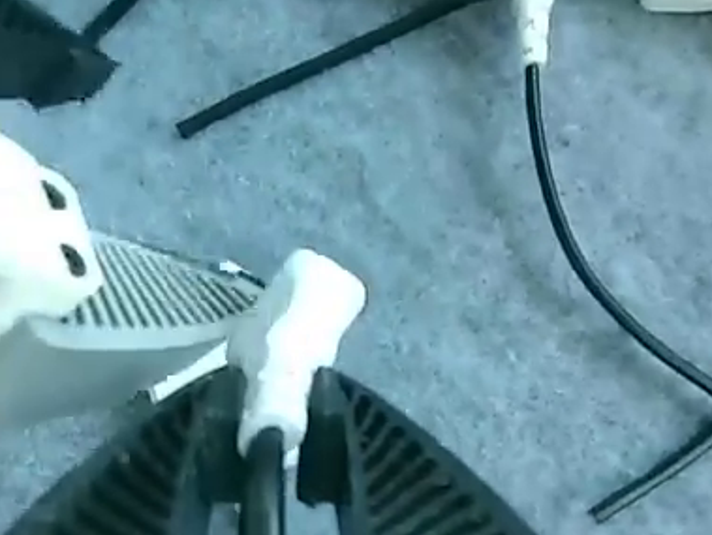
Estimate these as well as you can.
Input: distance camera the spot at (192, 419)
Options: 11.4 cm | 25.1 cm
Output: 11.4 cm
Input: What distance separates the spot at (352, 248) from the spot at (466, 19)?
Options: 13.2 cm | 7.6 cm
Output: 7.6 cm
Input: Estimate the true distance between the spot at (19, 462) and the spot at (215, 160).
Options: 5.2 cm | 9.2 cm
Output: 9.2 cm
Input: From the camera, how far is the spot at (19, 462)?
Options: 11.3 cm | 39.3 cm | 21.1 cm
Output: 21.1 cm
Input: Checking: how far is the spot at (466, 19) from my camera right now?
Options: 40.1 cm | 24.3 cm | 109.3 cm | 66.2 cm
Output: 24.3 cm
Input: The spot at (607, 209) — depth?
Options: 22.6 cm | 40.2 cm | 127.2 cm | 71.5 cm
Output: 22.6 cm
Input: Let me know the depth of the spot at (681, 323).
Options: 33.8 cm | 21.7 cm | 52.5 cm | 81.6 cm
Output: 21.7 cm
